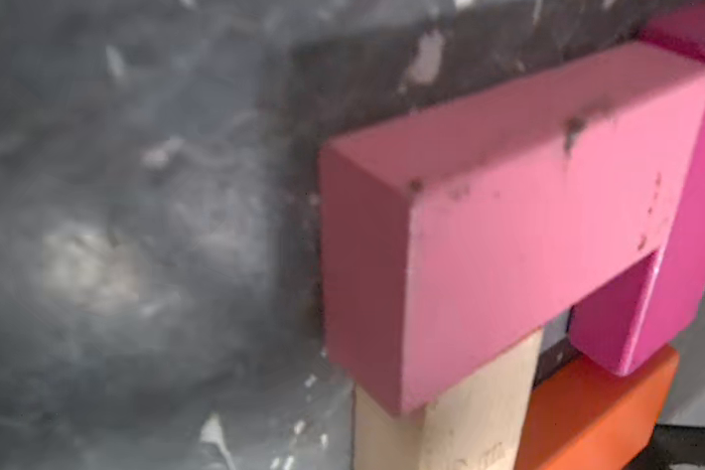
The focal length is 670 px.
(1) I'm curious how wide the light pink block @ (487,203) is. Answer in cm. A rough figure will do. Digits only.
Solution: 3
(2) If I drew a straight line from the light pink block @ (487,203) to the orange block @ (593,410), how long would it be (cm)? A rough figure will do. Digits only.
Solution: 7
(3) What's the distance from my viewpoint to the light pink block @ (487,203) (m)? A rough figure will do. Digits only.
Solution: 0.07
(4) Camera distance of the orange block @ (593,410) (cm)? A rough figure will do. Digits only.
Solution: 13
